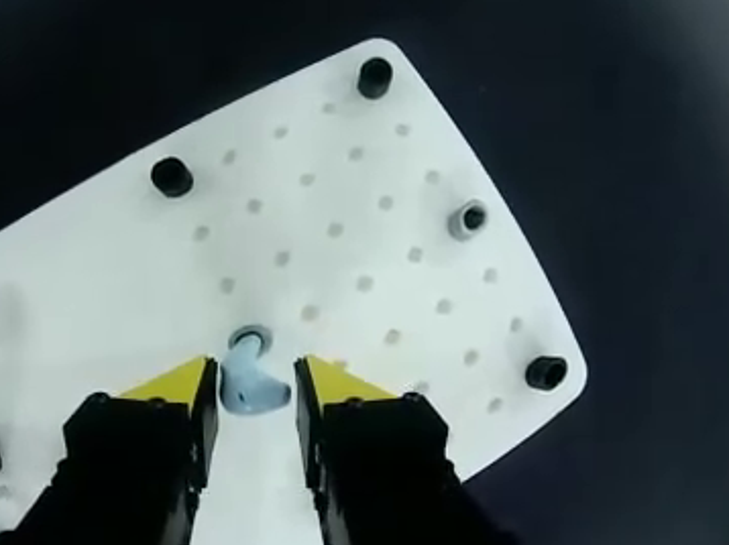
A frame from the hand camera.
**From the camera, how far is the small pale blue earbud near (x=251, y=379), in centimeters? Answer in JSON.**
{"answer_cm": 9.4}

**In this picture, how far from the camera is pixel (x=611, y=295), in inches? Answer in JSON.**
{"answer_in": 6.3}

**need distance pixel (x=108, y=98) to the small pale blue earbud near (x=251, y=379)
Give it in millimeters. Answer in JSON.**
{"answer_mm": 131}

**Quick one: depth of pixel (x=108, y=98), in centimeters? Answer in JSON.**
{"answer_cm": 14.1}

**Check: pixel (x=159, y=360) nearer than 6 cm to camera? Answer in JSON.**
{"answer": false}

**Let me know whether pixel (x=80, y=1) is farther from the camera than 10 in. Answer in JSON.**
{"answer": false}

